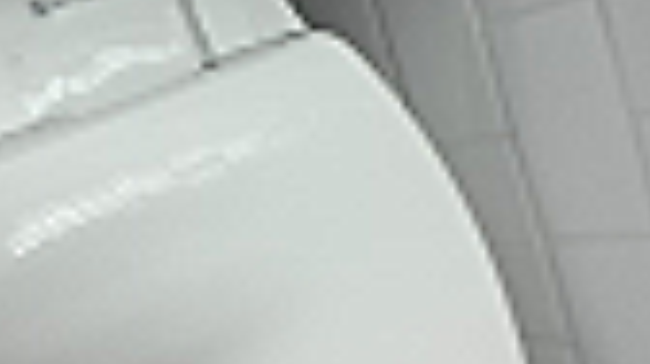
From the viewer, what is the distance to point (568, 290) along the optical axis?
1.324 ft

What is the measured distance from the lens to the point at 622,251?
37.5 centimetres

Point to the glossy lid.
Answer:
[220,290]

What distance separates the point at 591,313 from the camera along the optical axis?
1.305ft

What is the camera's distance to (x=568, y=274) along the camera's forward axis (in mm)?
401

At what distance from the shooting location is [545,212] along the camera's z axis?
0.40m

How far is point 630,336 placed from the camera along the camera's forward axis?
0.39 metres
